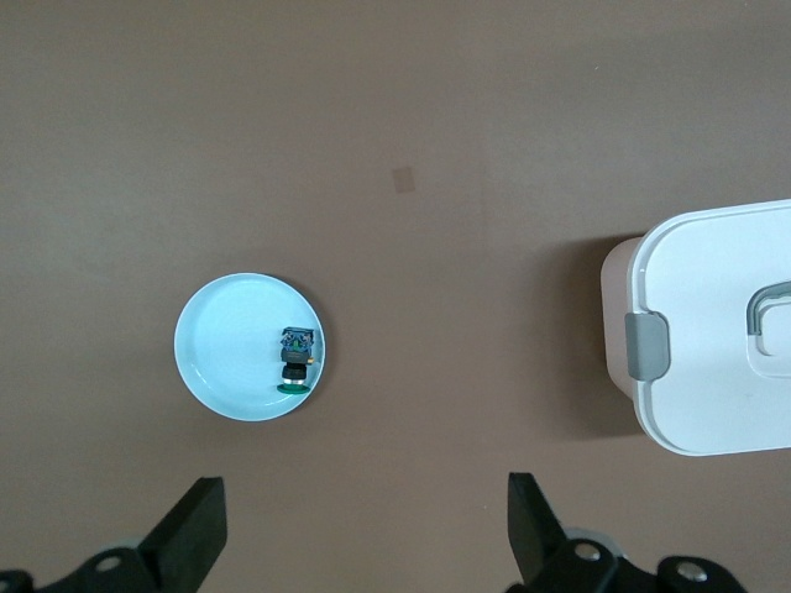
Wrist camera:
Query: By how much should the gripper move forward to bring its tips level with the box at <711, 335>, in cm?
Result: Approx. 28.2 cm.
Query: For alignment with the box at <711, 335>, how should the TCP move sideways and vertically in the tool frame, in cm?
Result: Right by 30.1 cm / up by 0.6 cm.
